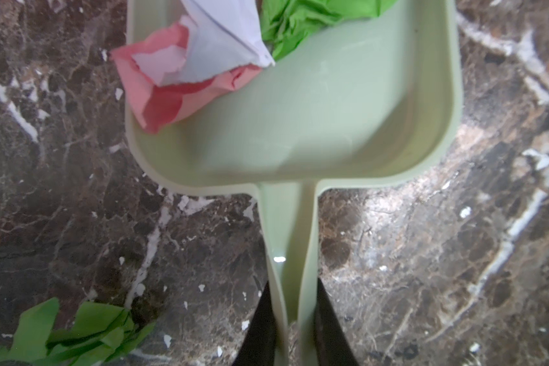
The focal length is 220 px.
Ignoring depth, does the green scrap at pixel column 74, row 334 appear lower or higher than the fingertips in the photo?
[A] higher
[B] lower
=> [B] lower
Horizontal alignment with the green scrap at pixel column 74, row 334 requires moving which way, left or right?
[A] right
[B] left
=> [B] left
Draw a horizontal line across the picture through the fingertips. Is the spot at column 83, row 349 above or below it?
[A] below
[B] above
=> [A] below
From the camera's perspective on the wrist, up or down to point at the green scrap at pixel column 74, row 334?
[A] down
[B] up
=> [A] down
